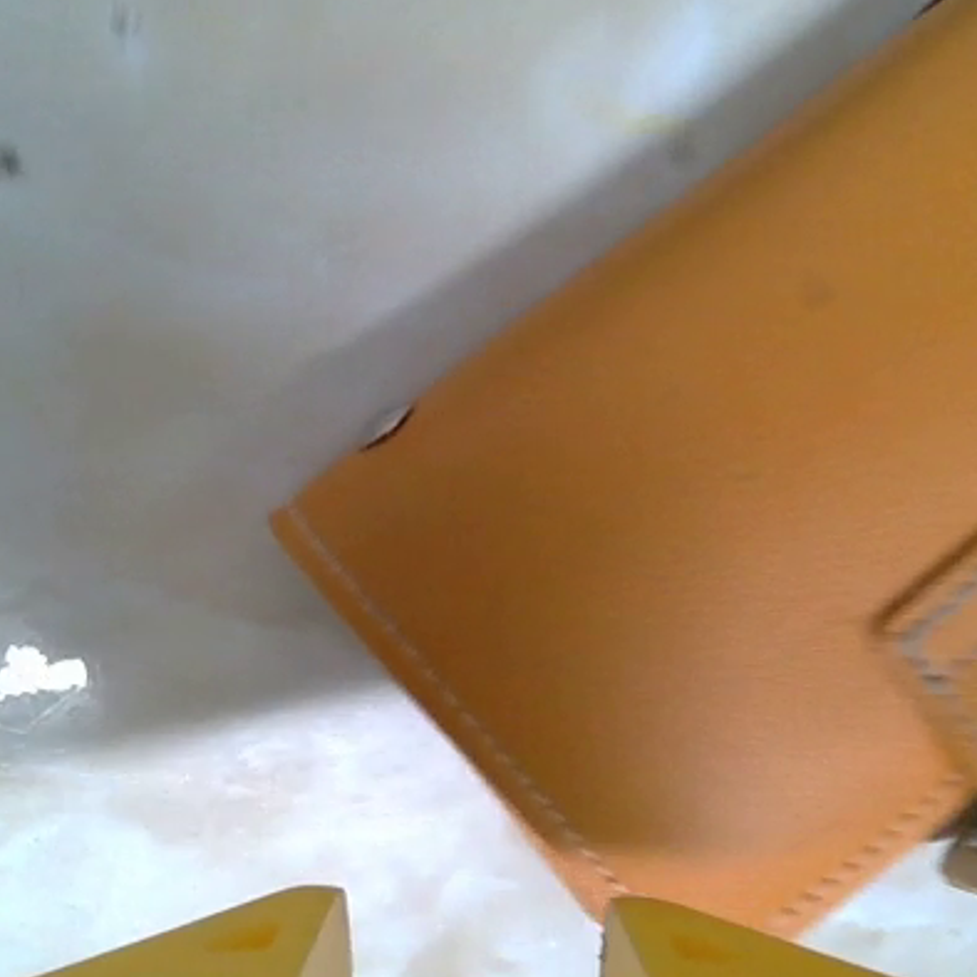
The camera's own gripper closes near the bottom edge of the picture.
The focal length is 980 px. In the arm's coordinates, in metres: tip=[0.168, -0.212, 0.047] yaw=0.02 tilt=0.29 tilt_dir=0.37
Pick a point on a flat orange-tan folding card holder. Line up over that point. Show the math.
Flat orange-tan folding card holder: at (807, 526)
Going straight down, the gripper lands at: (403, 759)
Error right in the image ≈ 0.039 m
Error up in the image ≈ 0.035 m
Image right, in the arm's axes = (cos(yaw), sin(yaw)) = (cos(0.02), sin(0.02)) = (1.000, 0.020)
Image up, in the arm's axes = (-sin(yaw), cos(yaw)) = (-0.020, 1.000)
Move = error right × image right + error up × image up = 0.039 × (1.000, 0.020) + 0.035 × (-0.020, 1.000) = (0.038, 0.036) m
New position = tip + move = (0.168, -0.212) + (0.038, 0.036) = (0.206, -0.176) m
Length of the move = √(0.038² + 0.036²) = 0.052 m
Lined up already (within 0.02 m)? 0.052 ≥ 0.02, so no
